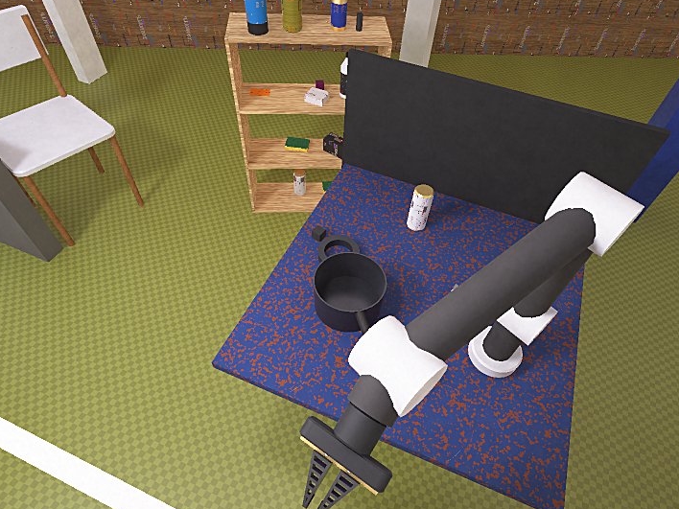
In camera coordinates, the spot at (212, 457) has a depth of 153.4 centimetres.
The can at (420, 207) lies at roughly 115.5 centimetres from the camera.
Measured from the camera, the farther of the pot at (348, 291) and the spot at (200, 225) is the spot at (200, 225).
